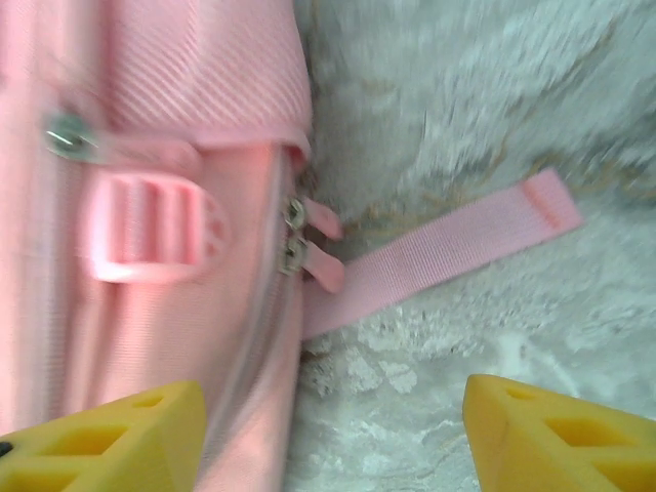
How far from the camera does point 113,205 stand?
0.11 metres

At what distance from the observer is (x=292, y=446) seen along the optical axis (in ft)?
0.60

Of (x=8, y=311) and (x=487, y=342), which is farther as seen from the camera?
(x=487, y=342)

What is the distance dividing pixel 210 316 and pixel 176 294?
0.01m

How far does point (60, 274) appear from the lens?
110 mm

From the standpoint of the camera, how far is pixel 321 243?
193 millimetres

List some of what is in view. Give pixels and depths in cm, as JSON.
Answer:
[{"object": "pink strap", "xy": [441, 250], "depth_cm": 17.3}]

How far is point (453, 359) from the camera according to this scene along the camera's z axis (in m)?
0.17

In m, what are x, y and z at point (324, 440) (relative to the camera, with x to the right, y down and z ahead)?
(-0.002, 0.087, 0.179)

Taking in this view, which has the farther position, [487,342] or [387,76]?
[387,76]

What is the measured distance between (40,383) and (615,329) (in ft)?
0.62

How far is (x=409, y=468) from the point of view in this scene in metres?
0.17

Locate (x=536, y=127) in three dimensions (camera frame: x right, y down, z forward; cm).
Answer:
(8.7, -5.0, 16.8)

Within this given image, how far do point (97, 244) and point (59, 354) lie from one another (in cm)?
3.2

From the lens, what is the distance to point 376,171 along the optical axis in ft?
0.62

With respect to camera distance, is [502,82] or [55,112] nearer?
[55,112]

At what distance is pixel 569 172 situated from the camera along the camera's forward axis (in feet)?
0.53
